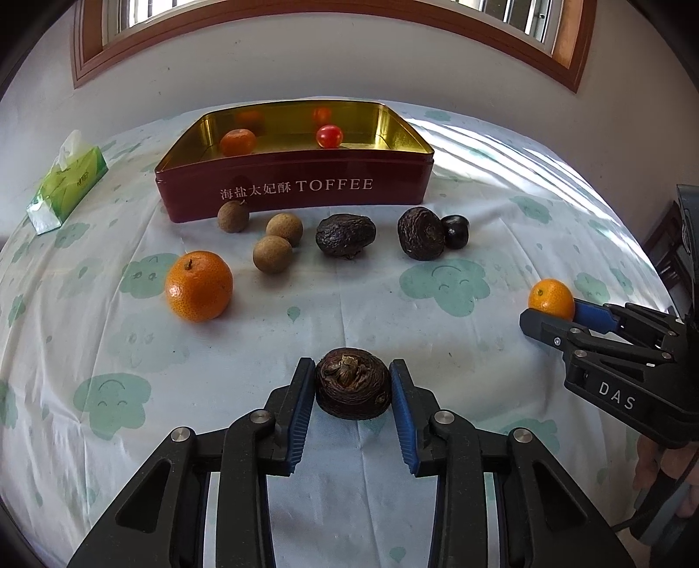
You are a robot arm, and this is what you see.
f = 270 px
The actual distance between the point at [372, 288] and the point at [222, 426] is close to 117mm.
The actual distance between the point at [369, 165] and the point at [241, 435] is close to 192mm.
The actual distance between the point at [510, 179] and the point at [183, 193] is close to 386mm.
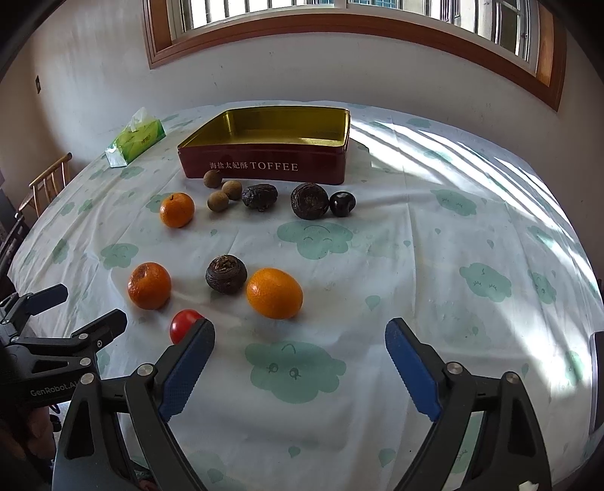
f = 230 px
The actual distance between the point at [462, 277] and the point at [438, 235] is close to 55mm.
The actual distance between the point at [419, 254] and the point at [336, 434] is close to 171mm.
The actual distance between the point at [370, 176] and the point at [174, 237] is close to 253mm.
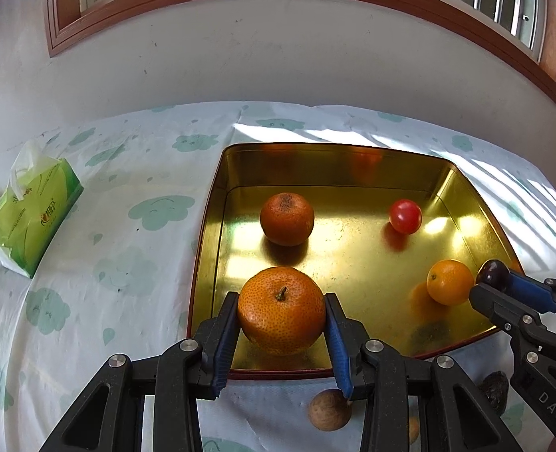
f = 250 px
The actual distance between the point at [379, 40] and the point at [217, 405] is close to 614mm.
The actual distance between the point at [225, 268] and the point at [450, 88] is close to 634mm.
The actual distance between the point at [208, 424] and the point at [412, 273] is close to 186mm.
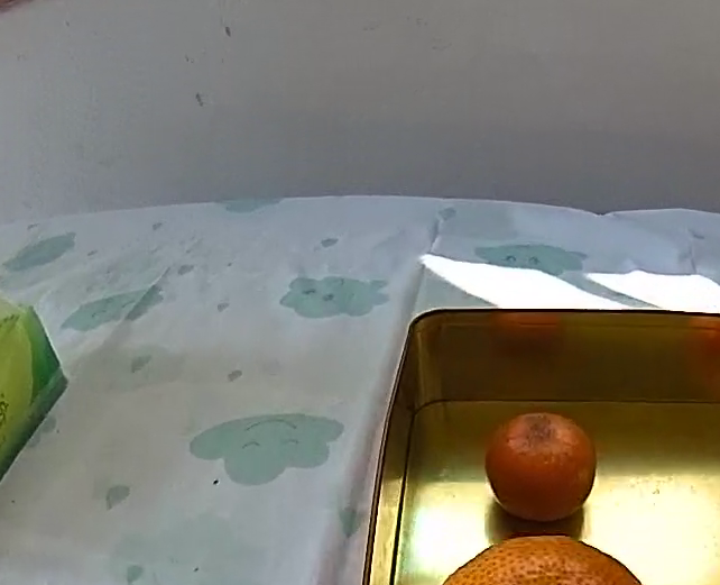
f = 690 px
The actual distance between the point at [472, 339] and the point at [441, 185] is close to 379mm.
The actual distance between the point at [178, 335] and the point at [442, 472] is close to 193mm.
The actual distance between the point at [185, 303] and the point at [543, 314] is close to 236mm.
